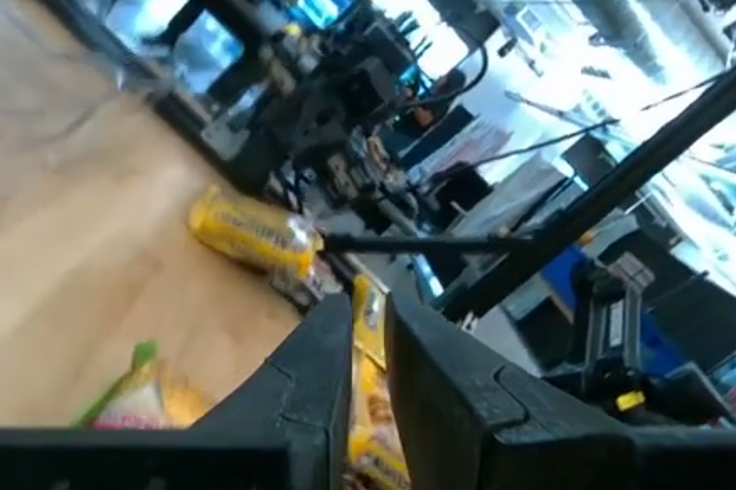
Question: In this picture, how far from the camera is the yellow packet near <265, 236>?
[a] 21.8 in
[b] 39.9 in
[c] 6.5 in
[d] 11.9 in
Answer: a

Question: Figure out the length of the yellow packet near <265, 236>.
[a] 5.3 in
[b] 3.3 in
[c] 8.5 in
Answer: a

